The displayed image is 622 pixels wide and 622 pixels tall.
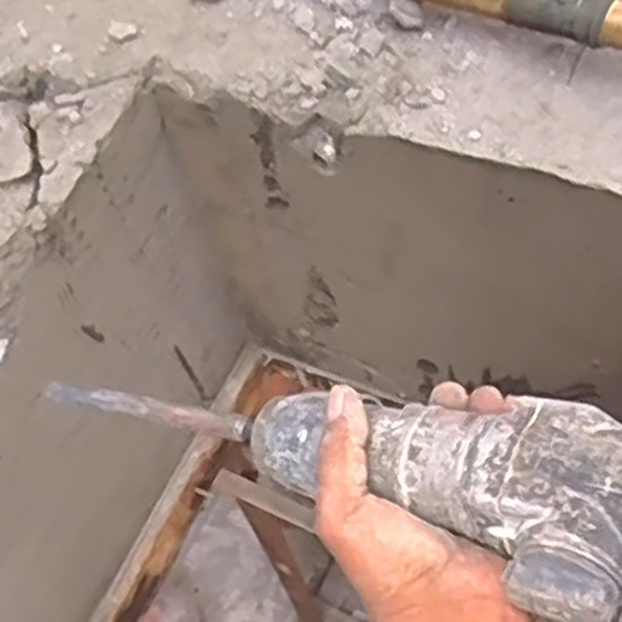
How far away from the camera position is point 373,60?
617 mm

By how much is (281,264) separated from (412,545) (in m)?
0.46

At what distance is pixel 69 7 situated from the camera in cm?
69.4

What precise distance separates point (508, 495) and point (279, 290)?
497 millimetres

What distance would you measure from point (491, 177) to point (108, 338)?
32.4cm

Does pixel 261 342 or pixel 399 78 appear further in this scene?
pixel 261 342

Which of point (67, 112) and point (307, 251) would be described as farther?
point (307, 251)

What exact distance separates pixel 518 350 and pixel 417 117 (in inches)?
9.58

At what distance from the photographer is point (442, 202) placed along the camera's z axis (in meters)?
0.62

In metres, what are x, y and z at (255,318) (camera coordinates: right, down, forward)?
(-0.054, 0.008, 0.890)

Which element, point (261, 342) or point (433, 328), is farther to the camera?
point (261, 342)

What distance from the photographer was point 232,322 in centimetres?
89.0

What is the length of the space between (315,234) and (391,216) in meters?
0.08

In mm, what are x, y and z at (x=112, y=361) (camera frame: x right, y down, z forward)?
(-159, 41, 720)

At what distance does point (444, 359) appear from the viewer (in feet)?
2.62

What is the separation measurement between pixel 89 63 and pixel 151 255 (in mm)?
155

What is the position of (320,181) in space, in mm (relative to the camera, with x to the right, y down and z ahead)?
(7, -96, 663)

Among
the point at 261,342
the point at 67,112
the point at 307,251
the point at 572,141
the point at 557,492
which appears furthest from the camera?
the point at 261,342

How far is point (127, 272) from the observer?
2.315 feet

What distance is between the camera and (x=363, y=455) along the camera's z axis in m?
0.39

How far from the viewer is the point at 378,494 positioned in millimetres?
395

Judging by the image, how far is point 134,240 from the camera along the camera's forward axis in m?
0.70

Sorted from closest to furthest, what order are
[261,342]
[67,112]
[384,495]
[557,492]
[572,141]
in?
[557,492]
[384,495]
[572,141]
[67,112]
[261,342]
